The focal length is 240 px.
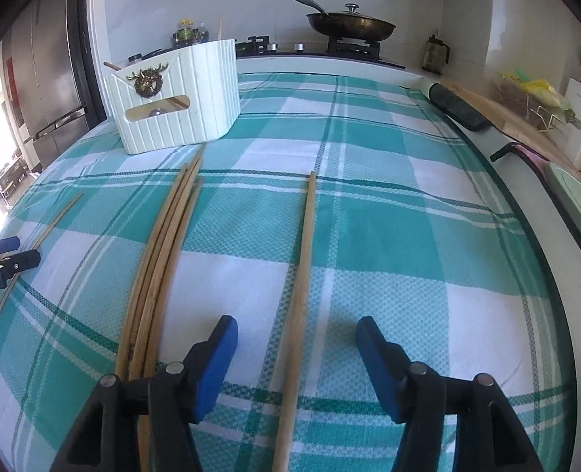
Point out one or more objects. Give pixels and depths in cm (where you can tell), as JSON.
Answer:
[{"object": "dark roll", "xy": [458, 105], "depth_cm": 29.7}, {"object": "pan", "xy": [352, 23]}]

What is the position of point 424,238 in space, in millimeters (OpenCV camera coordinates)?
(98, 1, 159)

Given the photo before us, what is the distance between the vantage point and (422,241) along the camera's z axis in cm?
15.7

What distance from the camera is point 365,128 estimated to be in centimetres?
29.6

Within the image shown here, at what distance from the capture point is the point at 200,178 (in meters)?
0.212

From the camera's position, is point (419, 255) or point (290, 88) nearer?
point (419, 255)

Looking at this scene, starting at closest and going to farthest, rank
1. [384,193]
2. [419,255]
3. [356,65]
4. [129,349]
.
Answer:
[129,349]
[419,255]
[384,193]
[356,65]

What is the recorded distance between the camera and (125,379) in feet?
0.302

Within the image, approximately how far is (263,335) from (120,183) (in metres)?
0.242

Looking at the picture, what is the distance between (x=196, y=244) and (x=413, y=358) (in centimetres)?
15.3

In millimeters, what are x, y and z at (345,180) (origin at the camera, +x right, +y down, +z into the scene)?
(48, -49, 207)

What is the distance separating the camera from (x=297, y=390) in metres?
0.097

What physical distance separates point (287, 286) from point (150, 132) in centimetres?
26.7

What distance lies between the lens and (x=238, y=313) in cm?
12.5

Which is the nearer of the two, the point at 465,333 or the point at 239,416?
the point at 239,416

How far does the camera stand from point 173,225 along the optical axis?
0.550ft

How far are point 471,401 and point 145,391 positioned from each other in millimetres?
112

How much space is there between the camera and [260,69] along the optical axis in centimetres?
57.2
